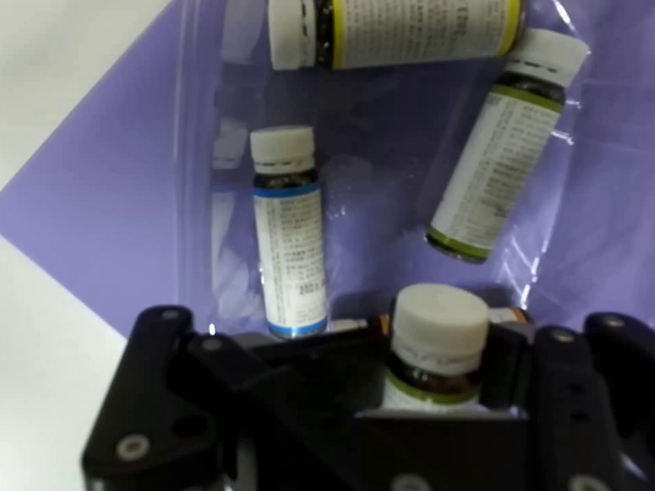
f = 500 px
the green-banded bottle at (497, 164) depth estimate (metres) ... 0.176
greater camera distance (the blue-banded bottle at (292, 252), the yellow-banded bottle at (423, 31)) ... blue-banded bottle
more distant of the spot at pixel (631, 67) / the white-capped bottle at (440, 328) ... spot at pixel (631, 67)
